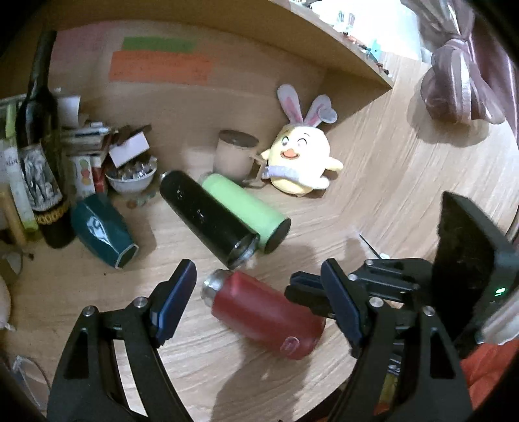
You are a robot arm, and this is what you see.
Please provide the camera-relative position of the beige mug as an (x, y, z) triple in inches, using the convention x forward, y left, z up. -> (15.8, 1.8, 4.5)
